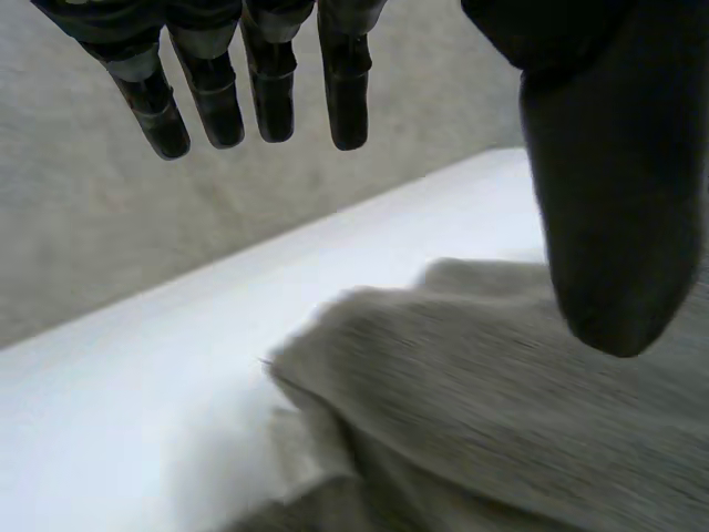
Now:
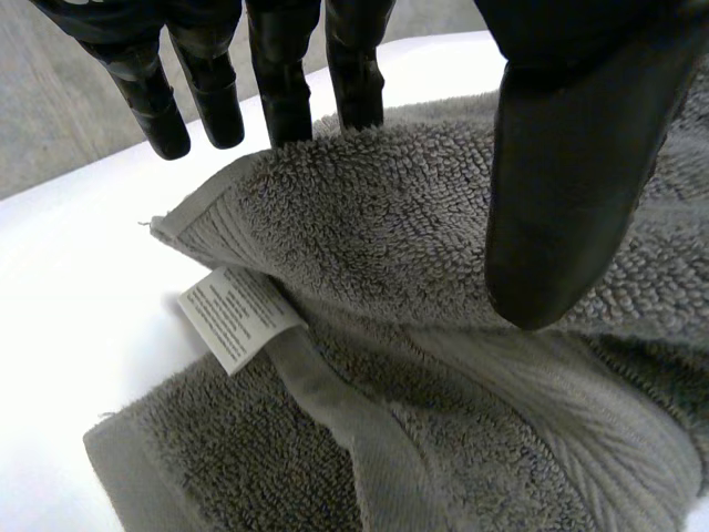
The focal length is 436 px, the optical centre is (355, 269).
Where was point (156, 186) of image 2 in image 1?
[260, 295]
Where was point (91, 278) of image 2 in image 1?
[196, 386]
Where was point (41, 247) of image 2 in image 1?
[162, 347]
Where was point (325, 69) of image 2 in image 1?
[422, 179]
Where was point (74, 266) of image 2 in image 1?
[184, 371]
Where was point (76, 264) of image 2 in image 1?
[186, 369]
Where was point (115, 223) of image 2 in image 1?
[222, 330]
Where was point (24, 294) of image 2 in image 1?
[143, 393]
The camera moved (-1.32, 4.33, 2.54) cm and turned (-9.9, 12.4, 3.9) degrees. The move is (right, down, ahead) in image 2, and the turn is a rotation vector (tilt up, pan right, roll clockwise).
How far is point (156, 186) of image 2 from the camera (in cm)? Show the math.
Match in image 1: (260, 295)
Lens distortion: small
With the camera's turn undone = (260, 295) rotated by (9.9, -12.4, -3.9) degrees = (153, 229)
Shift in y = 229 − 186 = 43 px
Pixels from centre = 229 − 269 = -40 px
Depth = (focal length × move down − pixels from centre × move ahead) ÷ shift = (436 × 4.33 − (-40) × 2.54) ÷ 43 = (1887.88 − (-101.6)) ÷ 43 = 1989.48 ÷ 43 = 46.3 cm
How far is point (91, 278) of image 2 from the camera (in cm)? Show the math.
Match in image 1: (196, 386)
Lens distortion: small
With the camera's turn undone = (196, 386) rotated by (9.9, -12.4, -3.9) degrees = (93, 331)
Shift in y = 331 − 278 = 53 px
Pixels from centre = 331 − 269 = 62 px
Depth = (focal length × move down − pixels from centre × move ahead) ÷ shift = (436 × 4.33 − 62 × 2.54) ÷ 53 = (1887.88 − 157.48) ÷ 53 = 1730.4 ÷ 53 = 32.6 cm
